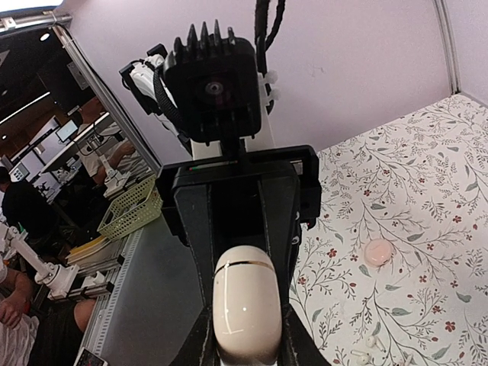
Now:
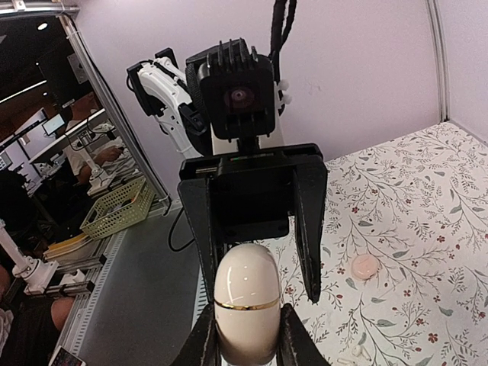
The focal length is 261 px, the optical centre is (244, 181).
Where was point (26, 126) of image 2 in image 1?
[40, 136]
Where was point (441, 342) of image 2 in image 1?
[459, 331]
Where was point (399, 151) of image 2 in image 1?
[410, 128]
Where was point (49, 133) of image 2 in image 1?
[63, 139]
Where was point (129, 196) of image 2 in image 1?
[143, 195]
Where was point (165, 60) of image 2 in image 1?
[157, 58]
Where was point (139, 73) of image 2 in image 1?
[131, 74]
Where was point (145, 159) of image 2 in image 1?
[154, 157]
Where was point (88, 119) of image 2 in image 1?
[94, 123]
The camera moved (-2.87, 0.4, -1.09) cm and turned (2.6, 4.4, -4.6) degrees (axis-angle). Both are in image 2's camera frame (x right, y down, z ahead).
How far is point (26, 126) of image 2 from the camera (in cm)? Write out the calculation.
In image 1: (40, 136)
Lens distortion: too large to triangulate
Depth by eye ~ 299.3 cm
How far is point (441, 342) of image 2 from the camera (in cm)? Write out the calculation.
In image 1: (459, 331)
Lens distortion: too large to triangulate
Depth by eye ~ 25.3 cm
